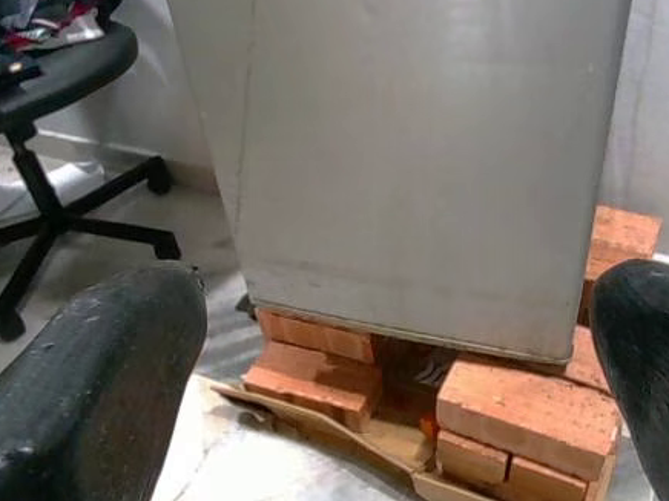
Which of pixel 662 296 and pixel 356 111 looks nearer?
pixel 662 296

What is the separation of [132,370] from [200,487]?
953 mm

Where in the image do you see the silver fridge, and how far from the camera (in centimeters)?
(435, 121), 62.6 centimeters

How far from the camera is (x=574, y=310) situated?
2.376 ft

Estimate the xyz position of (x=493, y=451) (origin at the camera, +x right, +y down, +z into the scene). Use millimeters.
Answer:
(206, 257, 785)

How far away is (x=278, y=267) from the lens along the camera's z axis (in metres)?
0.856

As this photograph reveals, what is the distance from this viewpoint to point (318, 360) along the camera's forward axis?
3.324 feet

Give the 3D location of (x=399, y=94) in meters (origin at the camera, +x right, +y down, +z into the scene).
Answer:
(0.067, -0.158, 0.623)

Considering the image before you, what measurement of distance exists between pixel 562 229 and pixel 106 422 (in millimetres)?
640

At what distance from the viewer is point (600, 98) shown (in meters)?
0.551

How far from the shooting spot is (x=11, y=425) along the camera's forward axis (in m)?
0.061

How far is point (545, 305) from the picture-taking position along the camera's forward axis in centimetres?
72.5

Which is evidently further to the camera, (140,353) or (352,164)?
(352,164)

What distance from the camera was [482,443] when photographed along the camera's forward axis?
0.791 m

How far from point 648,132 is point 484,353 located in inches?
18.21

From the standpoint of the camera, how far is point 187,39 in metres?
0.688

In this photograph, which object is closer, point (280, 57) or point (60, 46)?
point (280, 57)

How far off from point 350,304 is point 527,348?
0.779ft
